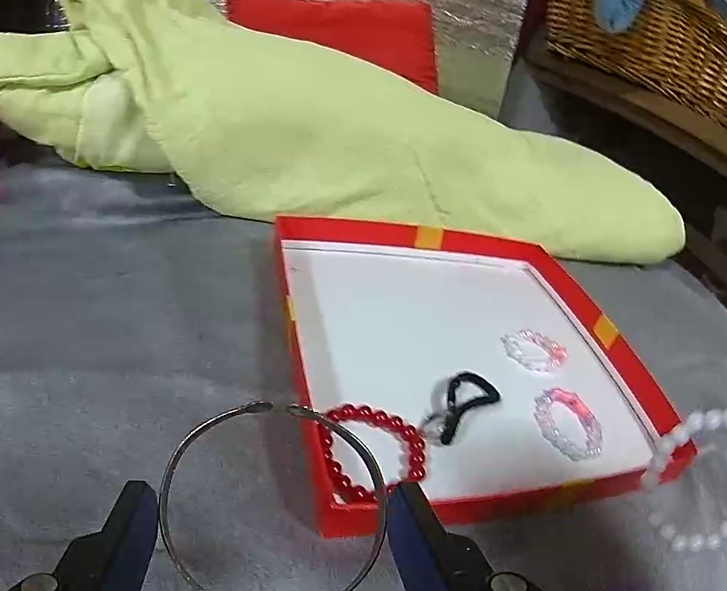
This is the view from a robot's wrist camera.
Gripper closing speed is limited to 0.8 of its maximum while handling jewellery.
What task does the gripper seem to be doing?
Sorting bracelets into a box
Has the spot at x=413, y=234 got more than 600 mm of space between it and the camera?
no
Tell me the distance from the camera to the spot at x=489, y=352. A rough figure will do.
around 350 mm
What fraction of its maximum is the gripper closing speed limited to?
0.8 of maximum
Is it the spot at x=168, y=148 or the red tray seen at x=476, y=511 that's closer to the camera?
the red tray seen at x=476, y=511
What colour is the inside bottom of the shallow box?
White
Is the spot at x=163, y=409 in front of the spot at x=77, y=54, as seen from the camera?
yes
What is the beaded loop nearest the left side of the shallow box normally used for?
It is worn around the wrist as jewellery.
